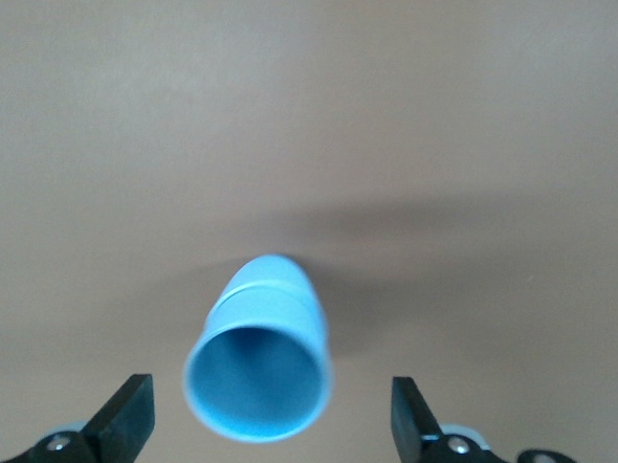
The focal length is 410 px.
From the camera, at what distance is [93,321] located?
0.362 metres

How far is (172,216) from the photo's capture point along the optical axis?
0.347m

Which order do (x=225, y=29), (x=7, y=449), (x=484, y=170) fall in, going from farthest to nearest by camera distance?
(x=7, y=449)
(x=484, y=170)
(x=225, y=29)

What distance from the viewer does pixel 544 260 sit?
0.379 m

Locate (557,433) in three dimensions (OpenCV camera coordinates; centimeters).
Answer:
(26.3, 21.4, 42.5)

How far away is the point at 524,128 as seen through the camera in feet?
1.150

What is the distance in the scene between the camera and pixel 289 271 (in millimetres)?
320

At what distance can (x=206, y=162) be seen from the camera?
1.112ft

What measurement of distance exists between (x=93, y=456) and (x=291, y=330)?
11.3 centimetres

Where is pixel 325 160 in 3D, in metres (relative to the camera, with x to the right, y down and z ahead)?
(0.014, -0.060, 0.345)

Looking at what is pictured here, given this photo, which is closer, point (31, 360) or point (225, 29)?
point (225, 29)

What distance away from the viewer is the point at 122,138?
1.082 ft

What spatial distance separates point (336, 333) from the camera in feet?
1.248

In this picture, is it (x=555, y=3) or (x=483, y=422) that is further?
(x=483, y=422)

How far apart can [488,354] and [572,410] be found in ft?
0.392

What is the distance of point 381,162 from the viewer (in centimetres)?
34.9

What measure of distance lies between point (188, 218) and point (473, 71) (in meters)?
0.269

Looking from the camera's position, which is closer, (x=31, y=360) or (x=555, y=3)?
(x=555, y=3)

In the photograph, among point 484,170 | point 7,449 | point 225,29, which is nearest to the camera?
point 225,29

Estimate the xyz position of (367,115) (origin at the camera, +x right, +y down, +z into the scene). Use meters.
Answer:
(0.048, -0.096, 0.339)

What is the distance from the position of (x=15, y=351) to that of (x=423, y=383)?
38.8 centimetres

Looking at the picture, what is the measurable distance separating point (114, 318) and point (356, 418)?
0.253m

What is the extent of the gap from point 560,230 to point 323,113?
244mm
